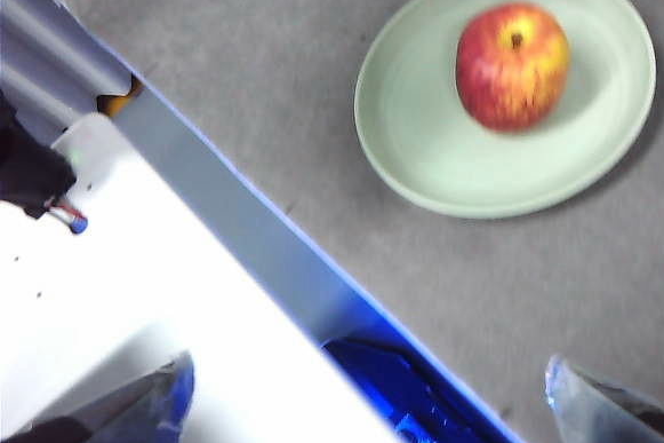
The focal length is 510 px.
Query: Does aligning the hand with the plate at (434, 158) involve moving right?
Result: Yes.
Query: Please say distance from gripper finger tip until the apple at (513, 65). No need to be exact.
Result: 0.24 m.
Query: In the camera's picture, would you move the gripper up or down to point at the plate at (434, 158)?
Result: Up.
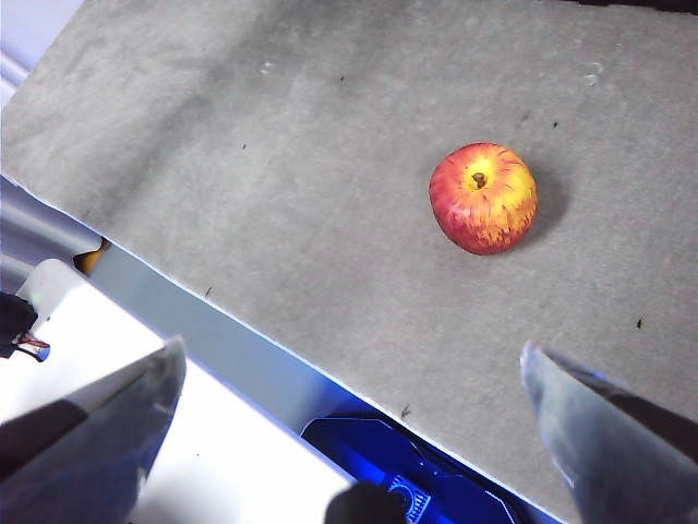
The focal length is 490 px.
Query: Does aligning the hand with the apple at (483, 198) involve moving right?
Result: Yes.
